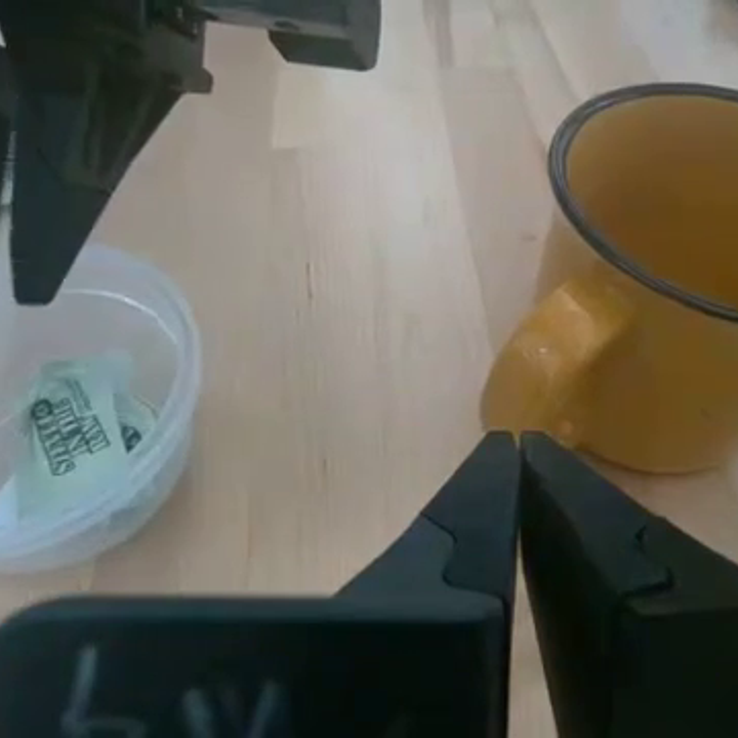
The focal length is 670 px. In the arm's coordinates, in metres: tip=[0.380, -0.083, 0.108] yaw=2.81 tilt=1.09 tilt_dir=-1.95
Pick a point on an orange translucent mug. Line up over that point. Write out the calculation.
Orange translucent mug: at (732, 267)
Going straight down, the gripper lands at: (453, 690)
Error right in the image ≈ 0.105 m
Error up in the image ≈ 0.145 m
Image right, in the arm's axes = (cos(yaw), sin(yaw)) = (cos(2.81), sin(2.81)) = (-0.946, 0.326)
Image up, in the arm's axes = (-sin(yaw), cos(yaw)) = (-0.326, -0.946)
Move = error right × image right + error up × image up = 0.105 × (-0.946, 0.326) + 0.145 × (-0.326, -0.946) = (-0.147, -0.103) m
New position = tip + move = (0.380, -0.083) + (-0.147, -0.103) = (0.233, -0.186) m
Distance to move = √((-0.147)² + (-0.103)²) = 0.179 m
Lined up to begin with (within 0.02 m)? 0.179 ≥ 0.02, so no
